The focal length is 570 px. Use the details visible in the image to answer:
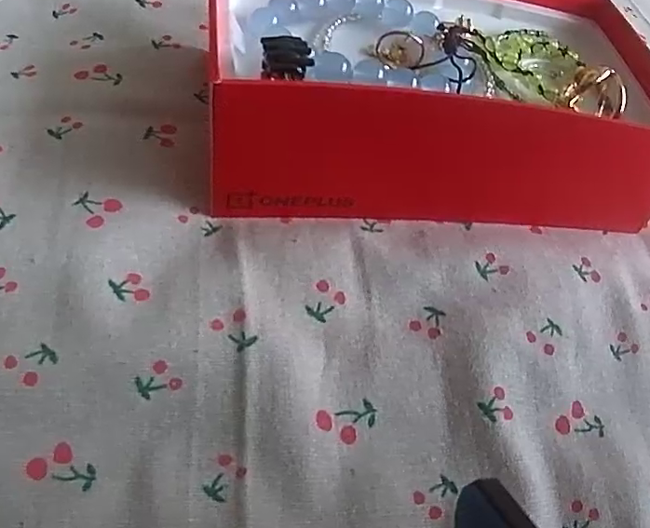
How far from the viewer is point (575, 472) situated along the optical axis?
151mm

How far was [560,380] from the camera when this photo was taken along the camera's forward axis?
167 mm

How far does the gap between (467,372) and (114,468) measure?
0.10 m

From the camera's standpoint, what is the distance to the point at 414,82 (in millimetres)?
172

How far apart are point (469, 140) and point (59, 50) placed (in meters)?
0.17

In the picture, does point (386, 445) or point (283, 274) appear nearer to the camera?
point (386, 445)

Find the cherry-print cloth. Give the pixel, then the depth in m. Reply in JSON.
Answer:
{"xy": [142, 317], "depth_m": 0.150}

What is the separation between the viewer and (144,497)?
0.412 feet

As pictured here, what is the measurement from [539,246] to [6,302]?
17.3 cm

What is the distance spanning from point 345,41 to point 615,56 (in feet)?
0.41

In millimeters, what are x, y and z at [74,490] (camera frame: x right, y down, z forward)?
(-60, 55, 122)

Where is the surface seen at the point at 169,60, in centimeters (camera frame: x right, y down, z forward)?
(-5.9, -8.3, 21.5)

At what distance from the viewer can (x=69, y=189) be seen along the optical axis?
16.8 cm

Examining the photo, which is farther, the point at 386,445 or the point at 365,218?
the point at 365,218

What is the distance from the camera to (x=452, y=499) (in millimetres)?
142

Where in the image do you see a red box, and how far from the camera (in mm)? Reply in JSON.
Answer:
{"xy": [433, 170], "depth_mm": 174}

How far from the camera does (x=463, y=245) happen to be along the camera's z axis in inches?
7.43

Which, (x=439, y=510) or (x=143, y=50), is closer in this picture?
(x=439, y=510)

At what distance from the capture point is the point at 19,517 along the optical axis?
0.12 metres

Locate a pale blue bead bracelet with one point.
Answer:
[349, 4]
